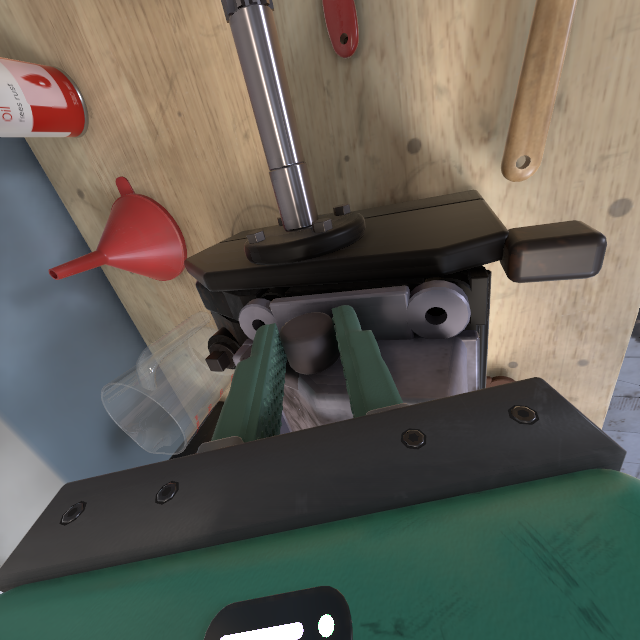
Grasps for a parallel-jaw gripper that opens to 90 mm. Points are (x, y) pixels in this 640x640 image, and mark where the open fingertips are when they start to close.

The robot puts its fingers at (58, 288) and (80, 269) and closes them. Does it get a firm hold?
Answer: No

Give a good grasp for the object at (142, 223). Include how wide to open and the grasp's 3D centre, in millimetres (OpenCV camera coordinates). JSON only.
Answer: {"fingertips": [[75, 226], [100, 299]], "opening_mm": 85, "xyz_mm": [-249, -59, 316]}

